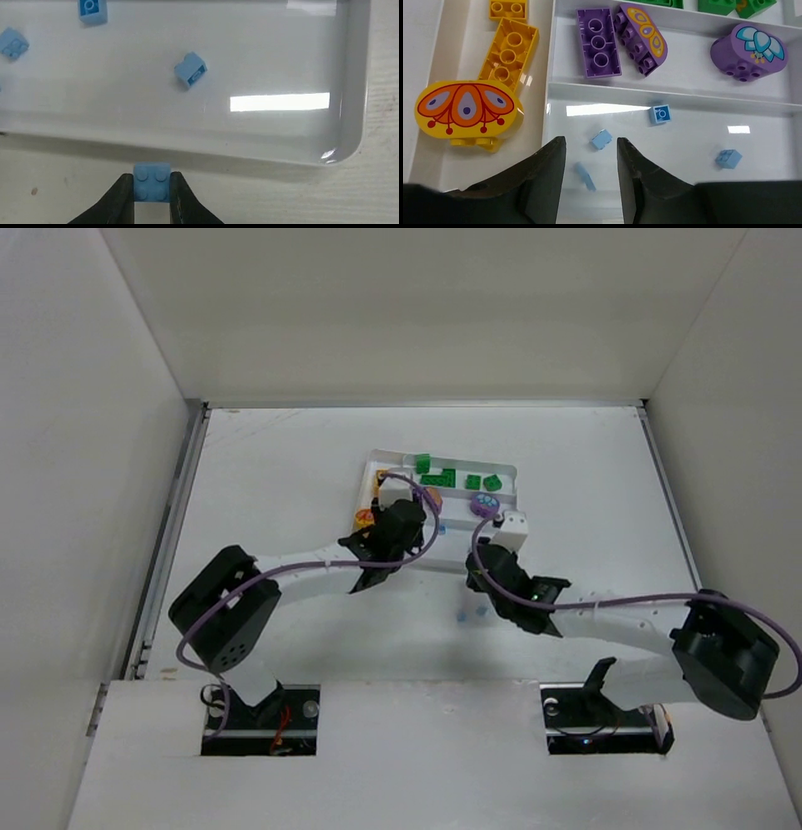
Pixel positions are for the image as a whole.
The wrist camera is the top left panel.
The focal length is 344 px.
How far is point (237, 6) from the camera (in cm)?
20.9
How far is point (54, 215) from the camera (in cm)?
22.6
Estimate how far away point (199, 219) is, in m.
0.093
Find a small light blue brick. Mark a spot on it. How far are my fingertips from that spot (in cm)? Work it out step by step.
Where the fingertips would meet: pixel (152, 180), depth ≈ 14.9 cm
Small light blue brick: pixel (153, 179), depth ≈ 14.3 cm
Ahead = object depth − fingertip depth = 14.3 − 14.9 = -0.6 cm
Right of the fingertips ≈ 0.0 cm
Down from the fingertips ≈ -0.1 cm
Distance = √(ahead² + right² + down²) = √((-0.6)² + 0.0² + (-0.1)²) = 0.6 cm
